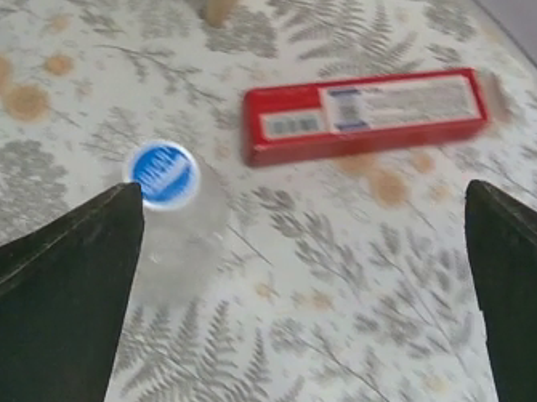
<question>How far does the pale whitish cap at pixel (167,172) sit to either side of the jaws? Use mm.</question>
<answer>left: 55</answer>
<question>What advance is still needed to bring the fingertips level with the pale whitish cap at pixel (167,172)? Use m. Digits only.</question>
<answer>0.063</answer>
